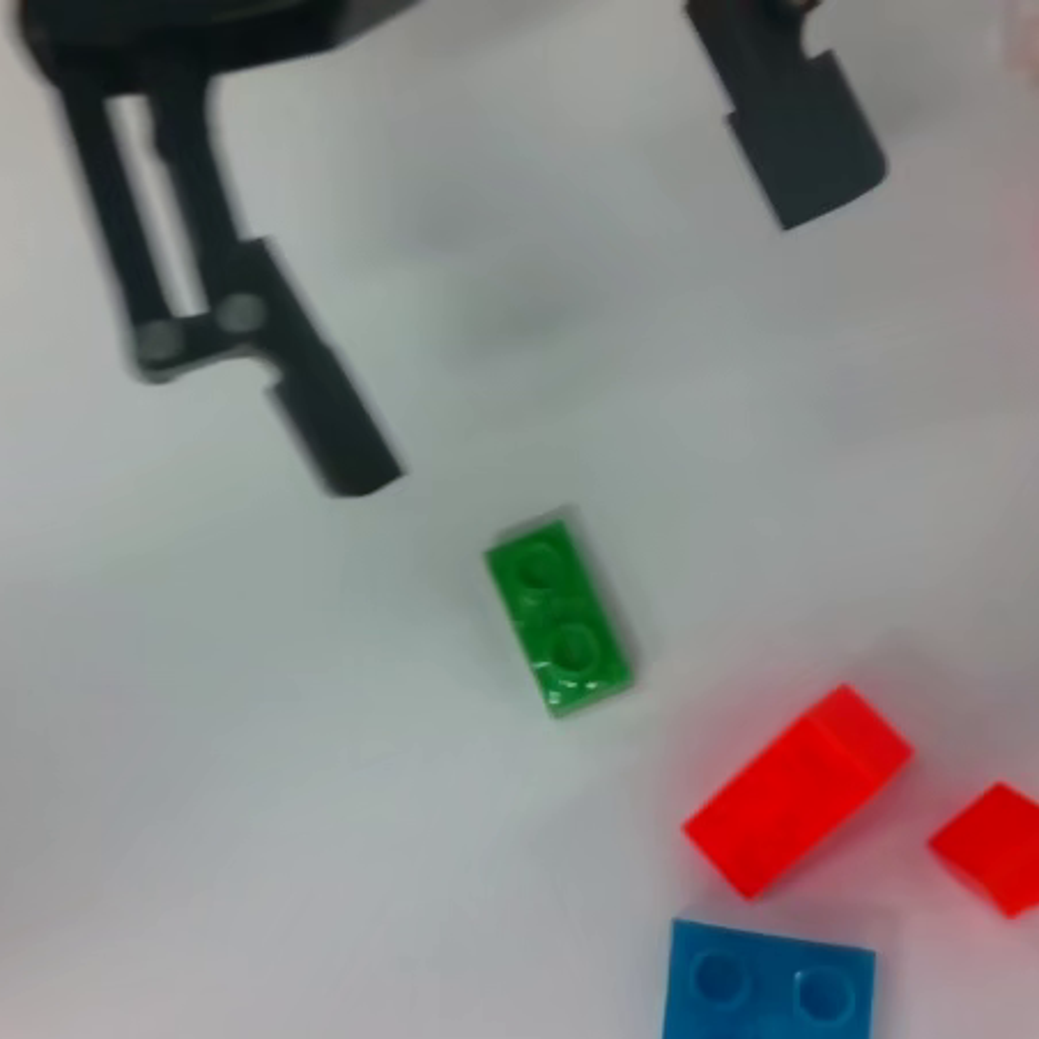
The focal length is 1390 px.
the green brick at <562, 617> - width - 1.5 cm
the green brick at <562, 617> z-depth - 24.3 cm
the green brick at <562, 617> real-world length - 3.3 cm
